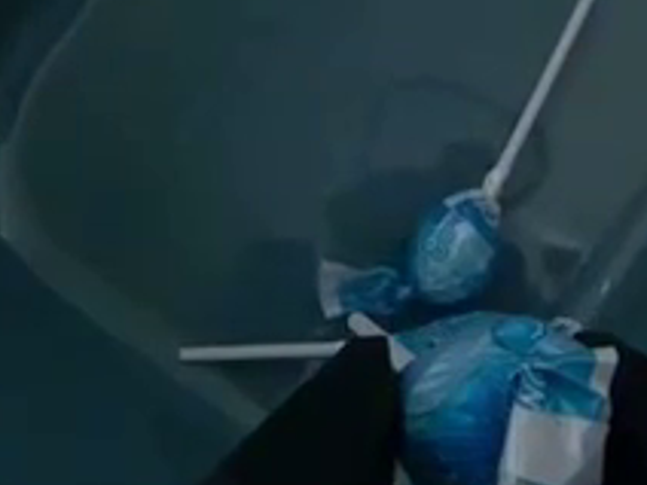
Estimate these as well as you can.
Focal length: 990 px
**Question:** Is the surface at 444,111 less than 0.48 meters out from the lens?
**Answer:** Yes

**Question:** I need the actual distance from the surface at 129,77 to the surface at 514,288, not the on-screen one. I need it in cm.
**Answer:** Around 10.4 centimeters

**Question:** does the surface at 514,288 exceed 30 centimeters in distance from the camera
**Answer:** No

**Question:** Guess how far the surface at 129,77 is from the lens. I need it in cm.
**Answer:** Around 23.8 centimeters

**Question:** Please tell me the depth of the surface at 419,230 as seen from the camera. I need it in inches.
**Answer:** Around 8.8 inches

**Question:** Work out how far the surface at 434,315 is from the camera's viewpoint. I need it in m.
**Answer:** Around 0.224 meters

